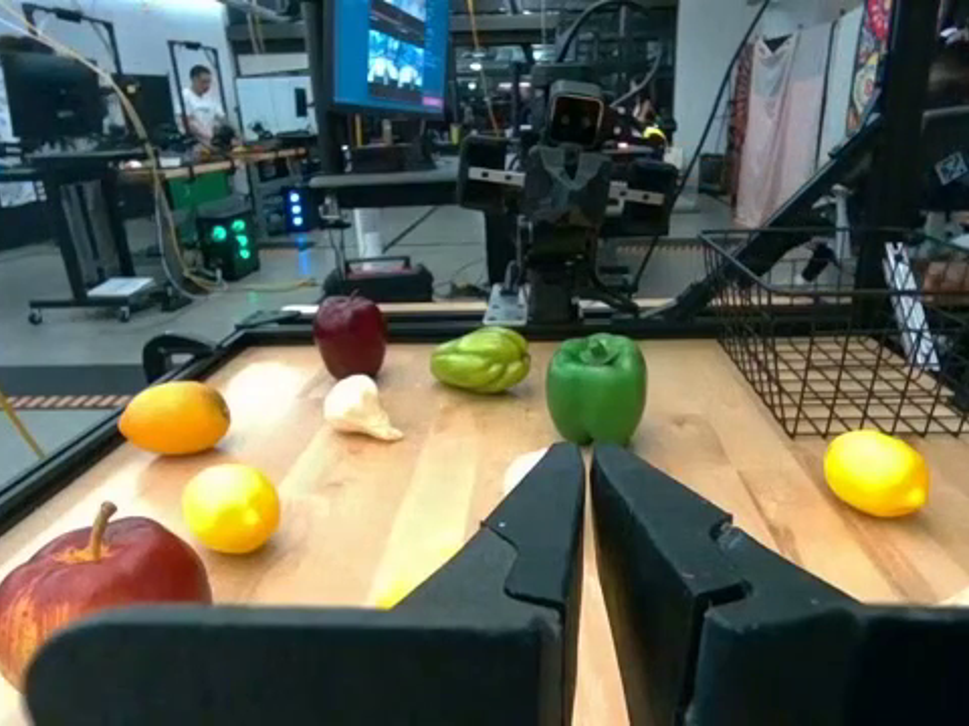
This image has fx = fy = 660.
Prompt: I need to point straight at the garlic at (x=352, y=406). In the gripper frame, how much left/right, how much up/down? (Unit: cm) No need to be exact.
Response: 15 left; 15 down

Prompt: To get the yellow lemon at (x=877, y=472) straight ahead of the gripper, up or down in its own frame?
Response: down

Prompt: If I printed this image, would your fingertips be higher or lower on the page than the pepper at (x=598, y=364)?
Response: lower

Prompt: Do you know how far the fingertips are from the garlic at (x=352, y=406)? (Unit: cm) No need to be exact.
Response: 45

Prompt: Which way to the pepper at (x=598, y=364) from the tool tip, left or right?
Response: right

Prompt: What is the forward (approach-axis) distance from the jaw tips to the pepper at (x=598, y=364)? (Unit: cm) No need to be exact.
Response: 36

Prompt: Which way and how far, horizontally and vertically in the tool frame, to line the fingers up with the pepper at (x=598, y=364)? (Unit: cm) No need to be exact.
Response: 4 right; 11 down

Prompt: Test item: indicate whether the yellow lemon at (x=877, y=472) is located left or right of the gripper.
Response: right

